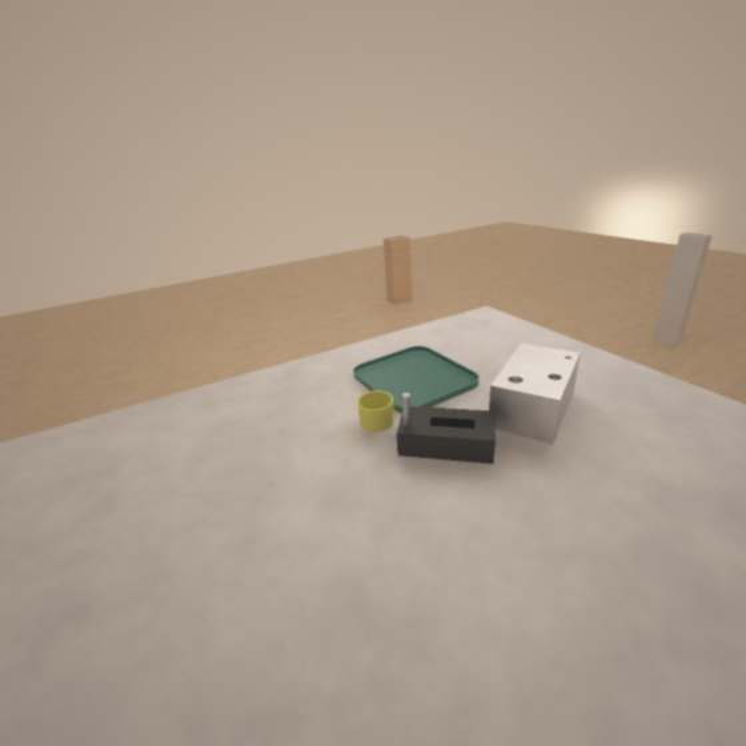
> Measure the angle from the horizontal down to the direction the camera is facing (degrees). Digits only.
28
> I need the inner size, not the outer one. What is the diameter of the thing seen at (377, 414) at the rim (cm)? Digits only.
4.5
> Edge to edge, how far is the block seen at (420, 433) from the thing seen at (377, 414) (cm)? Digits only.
1.7
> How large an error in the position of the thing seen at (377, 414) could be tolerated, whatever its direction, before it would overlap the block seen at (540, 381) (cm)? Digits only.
12.1
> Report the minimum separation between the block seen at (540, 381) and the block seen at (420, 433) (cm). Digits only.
0.8
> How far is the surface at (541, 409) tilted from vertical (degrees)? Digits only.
0
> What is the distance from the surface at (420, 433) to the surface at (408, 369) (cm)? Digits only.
21.7
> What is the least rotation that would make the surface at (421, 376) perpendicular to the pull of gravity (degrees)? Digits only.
0
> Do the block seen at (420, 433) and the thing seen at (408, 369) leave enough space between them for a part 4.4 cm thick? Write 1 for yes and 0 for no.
0
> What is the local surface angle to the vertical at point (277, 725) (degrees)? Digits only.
90
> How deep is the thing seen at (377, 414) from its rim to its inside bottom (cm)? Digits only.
3.1
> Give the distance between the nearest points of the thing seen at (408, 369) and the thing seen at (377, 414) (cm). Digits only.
1.2
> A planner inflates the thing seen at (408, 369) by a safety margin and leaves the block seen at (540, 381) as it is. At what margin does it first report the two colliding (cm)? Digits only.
4.7
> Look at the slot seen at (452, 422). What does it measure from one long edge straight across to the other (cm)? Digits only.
1.9
